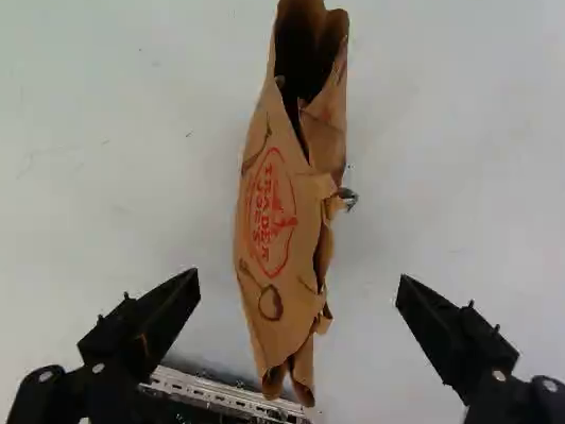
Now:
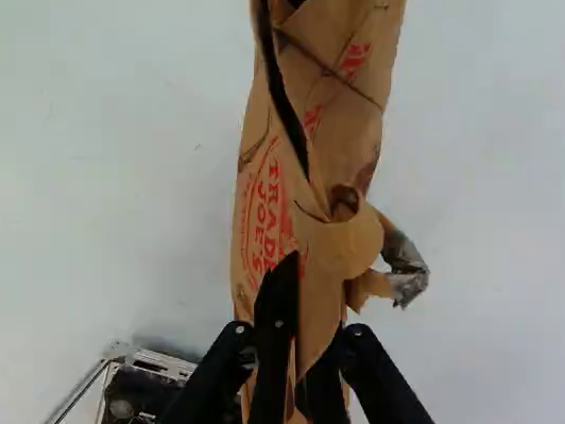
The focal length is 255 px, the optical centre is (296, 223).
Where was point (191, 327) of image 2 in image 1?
[186, 334]
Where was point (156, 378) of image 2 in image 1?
[144, 391]
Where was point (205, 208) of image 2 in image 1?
[198, 205]
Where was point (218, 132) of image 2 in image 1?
[211, 118]
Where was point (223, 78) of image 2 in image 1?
[216, 53]
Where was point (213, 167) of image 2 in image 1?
[207, 158]
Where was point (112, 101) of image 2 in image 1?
[89, 82]
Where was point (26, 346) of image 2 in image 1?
[12, 351]
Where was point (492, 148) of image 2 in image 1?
[528, 137]
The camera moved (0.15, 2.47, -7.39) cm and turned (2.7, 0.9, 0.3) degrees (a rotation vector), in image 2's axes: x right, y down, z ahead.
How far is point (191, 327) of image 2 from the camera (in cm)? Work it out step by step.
Match in image 1: (186, 334)
Lens distortion: small
With the camera's turn undone = (186, 334) rotated by (-2.7, -0.9, -0.3) degrees = (179, 350)
Disparity in y = 350 − 327 = 23 px
Pixels from centre = 350 − 223 = 127 px
Depth = (focal length × move down − pixels from centre × move ahead) / disparity = (255 × 2.47 − 127 × (-7.39)) / 23 = (629.85 − (-938.53)) / 23 = 1568.38 / 23 = 68.2 cm
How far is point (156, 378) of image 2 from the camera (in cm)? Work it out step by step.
Match in image 1: (144, 391)
Lens distortion: small
With the camera's turn undone = (144, 391) rotated by (-2.7, -0.9, -0.3) degrees = (134, 411)
Disparity in y = 411 − 378 = 33 px
Pixels from centre = 411 − 223 = 188 px
Depth = (focal length × move down − pixels from centre × move ahead) / disparity = (255 × 2.47 − 188 × (-7.39)) / 33 = (629.85 − (-1389.32)) / 33 = 2019.17 / 33 = 61.2 cm
